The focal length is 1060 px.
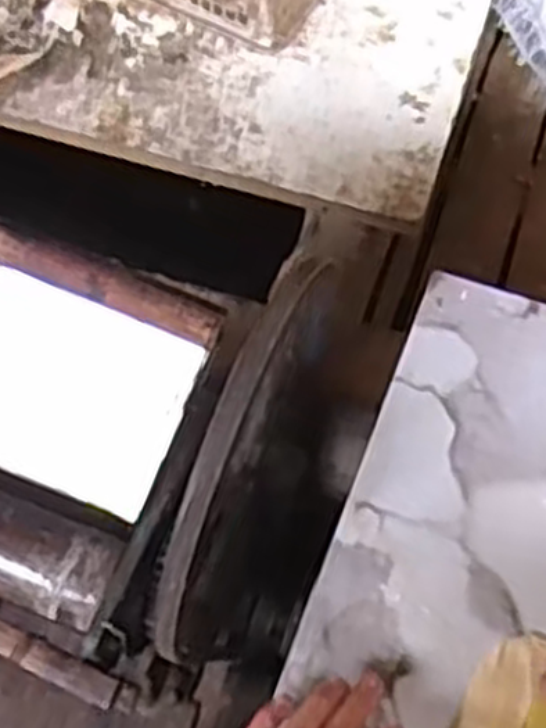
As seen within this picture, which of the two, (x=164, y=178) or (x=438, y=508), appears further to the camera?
(x=164, y=178)

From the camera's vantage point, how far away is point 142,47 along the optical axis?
1092 millimetres

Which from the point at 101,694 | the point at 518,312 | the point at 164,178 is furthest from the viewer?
the point at 164,178

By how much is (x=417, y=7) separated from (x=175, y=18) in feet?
0.851

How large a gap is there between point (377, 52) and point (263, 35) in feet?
0.393

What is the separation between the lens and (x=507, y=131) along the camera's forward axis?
48.97 inches

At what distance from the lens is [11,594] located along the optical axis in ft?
2.116

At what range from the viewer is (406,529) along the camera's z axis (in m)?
0.659

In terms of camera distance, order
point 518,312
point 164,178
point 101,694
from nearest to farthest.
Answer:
point 101,694
point 518,312
point 164,178

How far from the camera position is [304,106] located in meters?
1.053

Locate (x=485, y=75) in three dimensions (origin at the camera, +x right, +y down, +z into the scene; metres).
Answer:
(0.262, -0.354, 1.278)

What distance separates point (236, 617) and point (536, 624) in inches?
15.05

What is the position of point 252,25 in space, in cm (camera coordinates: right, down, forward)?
(-2.1, -34.9, 107.2)

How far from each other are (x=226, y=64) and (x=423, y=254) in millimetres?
306

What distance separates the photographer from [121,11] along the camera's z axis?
3.649ft

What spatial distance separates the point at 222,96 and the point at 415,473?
0.534m

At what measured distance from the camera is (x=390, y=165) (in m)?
1.021

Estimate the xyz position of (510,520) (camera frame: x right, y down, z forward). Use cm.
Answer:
(14.4, 9.4, 65.8)

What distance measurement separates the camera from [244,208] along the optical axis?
44.18 inches

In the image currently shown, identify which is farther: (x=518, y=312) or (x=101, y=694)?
(x=518, y=312)

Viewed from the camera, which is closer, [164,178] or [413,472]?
[413,472]

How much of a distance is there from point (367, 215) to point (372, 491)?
400 millimetres

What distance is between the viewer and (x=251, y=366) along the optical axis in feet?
1.845
